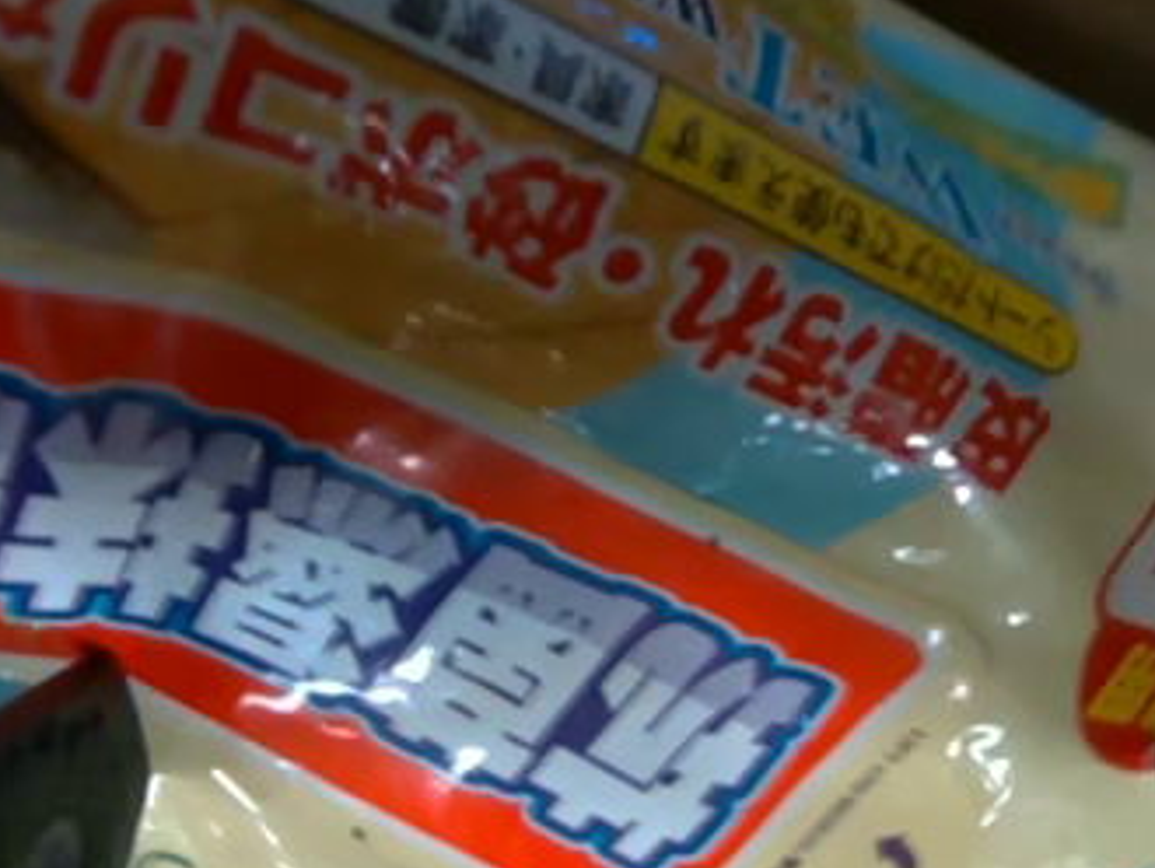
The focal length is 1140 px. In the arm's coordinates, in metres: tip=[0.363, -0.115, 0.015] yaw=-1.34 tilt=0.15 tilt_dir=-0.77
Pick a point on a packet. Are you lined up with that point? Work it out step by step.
Packet: pixel (652, 432)
Going straight down, the gripper lands at: (649, 710)
Error right in the picture ≈ 0.001 m
Error up in the picture ≈ 0.025 m
Picture right, in the arm's axes = (cos(yaw), sin(yaw)) = (cos(-1.34), sin(-1.34)) = (0.229, -0.973)
Picture up, in the arm's axes = (-sin(yaw), cos(yaw)) = (0.973, 0.229)
Move = error right × picture right + error up × picture up = 0.001 × (0.229, -0.973) + 0.025 × (0.973, 0.229) = (0.025, 0.005) m
New position = tip + move = (0.363, -0.115) + (0.025, 0.005) = (0.388, -0.110) m
Length of the move = √(0.025² + 0.005²) = 0.025 m
Lined up (within 0.02 m)? 0.025 ≥ 0.02, so no
